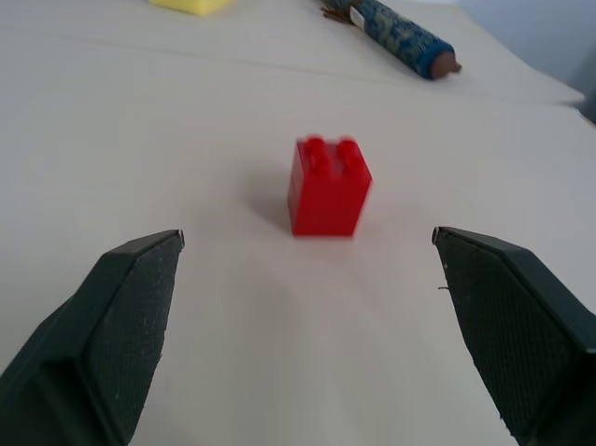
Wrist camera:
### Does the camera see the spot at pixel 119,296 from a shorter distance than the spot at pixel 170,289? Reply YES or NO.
YES

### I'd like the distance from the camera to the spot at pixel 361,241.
7.2 inches

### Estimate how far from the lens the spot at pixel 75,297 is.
2.4 inches

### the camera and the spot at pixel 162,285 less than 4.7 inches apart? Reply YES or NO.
YES

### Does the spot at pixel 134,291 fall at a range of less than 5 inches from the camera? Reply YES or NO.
YES

